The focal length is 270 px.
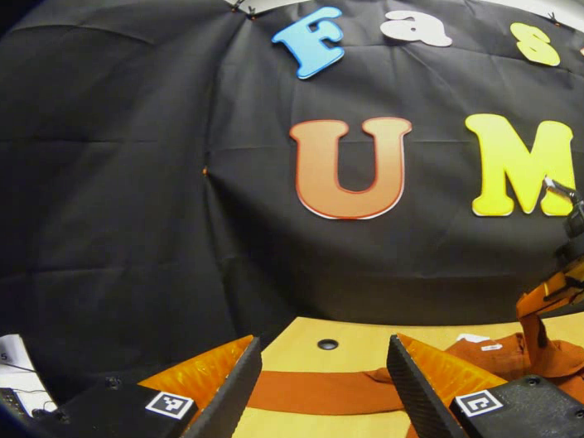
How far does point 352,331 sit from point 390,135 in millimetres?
610

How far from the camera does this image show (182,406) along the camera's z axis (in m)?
0.061

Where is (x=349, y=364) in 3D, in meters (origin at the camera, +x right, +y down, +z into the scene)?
(0.116, 0.365, 0.493)

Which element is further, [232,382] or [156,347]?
[156,347]

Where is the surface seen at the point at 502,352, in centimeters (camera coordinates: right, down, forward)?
(48.4, 35.9, 39.8)

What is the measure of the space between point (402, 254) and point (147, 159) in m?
0.732

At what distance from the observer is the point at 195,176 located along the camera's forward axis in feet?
2.430

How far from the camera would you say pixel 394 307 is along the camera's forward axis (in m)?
0.650

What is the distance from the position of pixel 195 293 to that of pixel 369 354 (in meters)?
0.508

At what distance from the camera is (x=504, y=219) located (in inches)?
19.92

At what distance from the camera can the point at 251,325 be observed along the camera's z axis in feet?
2.595

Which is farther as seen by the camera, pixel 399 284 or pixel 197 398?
pixel 399 284

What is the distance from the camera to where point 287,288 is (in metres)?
0.772

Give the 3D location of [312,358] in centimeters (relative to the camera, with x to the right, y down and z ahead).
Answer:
(3.7, 36.3, 52.7)

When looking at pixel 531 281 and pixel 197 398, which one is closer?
pixel 197 398

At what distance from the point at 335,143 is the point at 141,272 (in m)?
0.640

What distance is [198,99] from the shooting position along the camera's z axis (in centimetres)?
72.9

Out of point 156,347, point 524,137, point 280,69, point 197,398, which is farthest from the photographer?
point 280,69

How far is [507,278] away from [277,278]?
65.8cm

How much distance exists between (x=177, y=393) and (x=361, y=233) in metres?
0.615

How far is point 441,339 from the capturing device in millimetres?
547

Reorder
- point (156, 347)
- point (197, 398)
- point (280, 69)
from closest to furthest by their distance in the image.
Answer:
point (197, 398)
point (156, 347)
point (280, 69)

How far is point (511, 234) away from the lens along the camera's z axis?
1.629 feet
